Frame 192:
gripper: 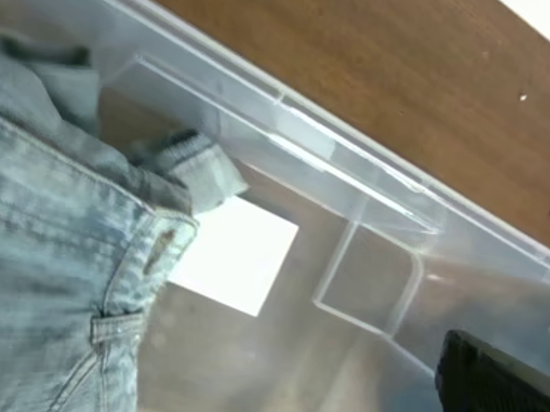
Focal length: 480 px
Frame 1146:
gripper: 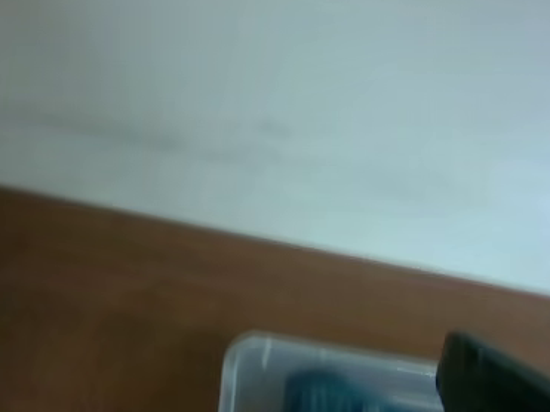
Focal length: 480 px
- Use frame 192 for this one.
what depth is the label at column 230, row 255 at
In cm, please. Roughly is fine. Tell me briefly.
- 34 centimeters.
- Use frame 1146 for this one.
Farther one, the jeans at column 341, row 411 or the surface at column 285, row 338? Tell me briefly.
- the surface at column 285, row 338
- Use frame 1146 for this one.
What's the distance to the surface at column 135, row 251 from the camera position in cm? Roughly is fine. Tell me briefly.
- The camera is 59 centimeters from the surface at column 135, row 251.
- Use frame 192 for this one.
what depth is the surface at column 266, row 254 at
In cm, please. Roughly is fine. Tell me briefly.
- Somewhere near 35 centimeters.
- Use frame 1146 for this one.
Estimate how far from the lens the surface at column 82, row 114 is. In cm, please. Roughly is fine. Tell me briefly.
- It's roughly 54 centimeters from the lens.
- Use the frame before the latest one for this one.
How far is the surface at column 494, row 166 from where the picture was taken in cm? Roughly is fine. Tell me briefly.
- 43 centimeters or so.
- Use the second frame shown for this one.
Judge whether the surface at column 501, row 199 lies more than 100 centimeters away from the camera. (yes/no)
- no
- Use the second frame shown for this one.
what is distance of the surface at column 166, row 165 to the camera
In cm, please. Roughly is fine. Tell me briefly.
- About 58 centimeters from the camera.
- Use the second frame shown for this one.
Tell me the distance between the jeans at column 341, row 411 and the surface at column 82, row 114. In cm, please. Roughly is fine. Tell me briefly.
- About 42 centimeters apart.
